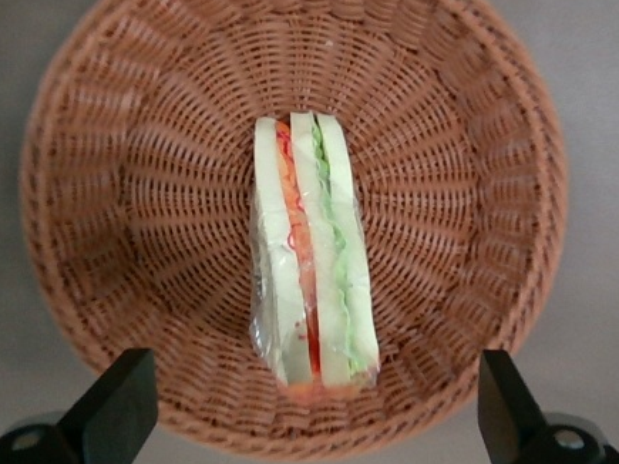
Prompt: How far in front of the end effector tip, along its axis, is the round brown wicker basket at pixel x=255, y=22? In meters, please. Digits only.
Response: 0.184

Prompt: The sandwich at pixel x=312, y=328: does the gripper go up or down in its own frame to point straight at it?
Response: down

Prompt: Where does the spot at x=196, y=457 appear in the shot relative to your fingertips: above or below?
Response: below

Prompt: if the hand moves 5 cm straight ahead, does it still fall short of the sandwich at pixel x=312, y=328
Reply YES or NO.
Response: YES

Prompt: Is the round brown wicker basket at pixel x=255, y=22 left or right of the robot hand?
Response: left

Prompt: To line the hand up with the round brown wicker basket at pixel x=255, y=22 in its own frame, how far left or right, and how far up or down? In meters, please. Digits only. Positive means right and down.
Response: [-0.050, -0.118]

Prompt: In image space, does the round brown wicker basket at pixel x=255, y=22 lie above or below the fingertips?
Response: above

